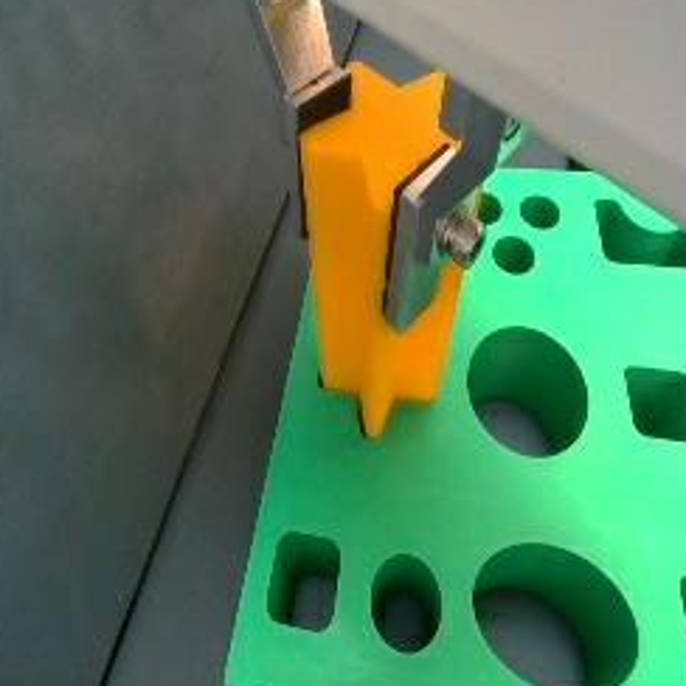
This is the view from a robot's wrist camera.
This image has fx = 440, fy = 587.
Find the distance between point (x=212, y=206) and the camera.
30.4 centimetres from the camera.
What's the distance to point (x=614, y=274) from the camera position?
I'd estimate 22.8 centimetres.
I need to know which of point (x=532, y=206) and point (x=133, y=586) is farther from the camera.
Point (x=532, y=206) is deeper.
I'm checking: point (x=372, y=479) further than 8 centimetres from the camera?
yes
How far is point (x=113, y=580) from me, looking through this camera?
The depth is 21.8 centimetres.
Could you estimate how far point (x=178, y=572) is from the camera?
Around 22.8 centimetres.
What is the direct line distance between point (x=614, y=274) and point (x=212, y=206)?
24.7 centimetres or so.
